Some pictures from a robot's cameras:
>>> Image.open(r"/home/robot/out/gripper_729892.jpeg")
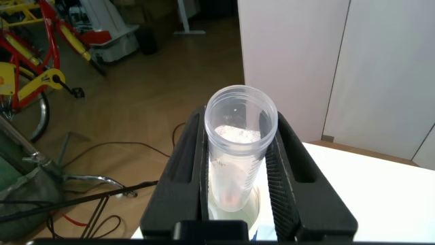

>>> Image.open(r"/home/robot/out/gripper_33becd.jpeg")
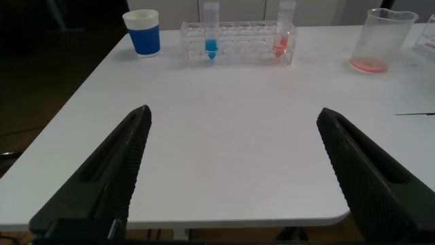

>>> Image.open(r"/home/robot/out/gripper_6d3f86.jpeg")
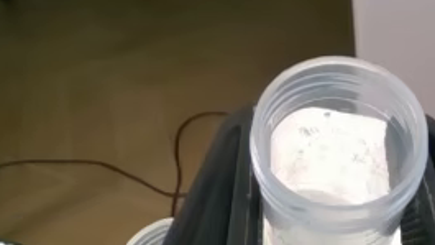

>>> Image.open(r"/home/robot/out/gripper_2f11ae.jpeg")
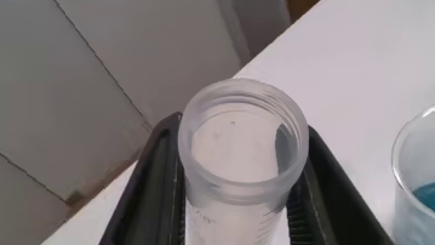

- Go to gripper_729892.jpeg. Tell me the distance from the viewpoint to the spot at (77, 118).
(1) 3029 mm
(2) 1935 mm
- 2
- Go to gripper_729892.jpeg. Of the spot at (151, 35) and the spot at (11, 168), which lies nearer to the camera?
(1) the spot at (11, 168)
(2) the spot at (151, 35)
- 1
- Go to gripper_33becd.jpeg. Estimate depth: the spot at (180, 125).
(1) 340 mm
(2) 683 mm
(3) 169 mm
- 1
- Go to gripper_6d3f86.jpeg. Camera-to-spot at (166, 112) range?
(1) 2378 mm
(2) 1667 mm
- 2
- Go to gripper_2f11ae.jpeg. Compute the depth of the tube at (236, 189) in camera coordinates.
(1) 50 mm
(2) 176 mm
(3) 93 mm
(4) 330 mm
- 3
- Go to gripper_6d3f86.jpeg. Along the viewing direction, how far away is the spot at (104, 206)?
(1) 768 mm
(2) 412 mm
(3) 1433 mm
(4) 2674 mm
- 3
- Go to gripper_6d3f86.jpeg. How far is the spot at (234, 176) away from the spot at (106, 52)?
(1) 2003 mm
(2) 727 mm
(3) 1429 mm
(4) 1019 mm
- 1
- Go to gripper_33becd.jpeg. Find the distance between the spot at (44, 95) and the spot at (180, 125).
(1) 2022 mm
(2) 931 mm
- 1
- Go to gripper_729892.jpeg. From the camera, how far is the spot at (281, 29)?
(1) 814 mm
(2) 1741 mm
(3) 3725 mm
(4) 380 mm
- 1
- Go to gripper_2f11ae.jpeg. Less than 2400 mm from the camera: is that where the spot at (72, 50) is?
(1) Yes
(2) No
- 1
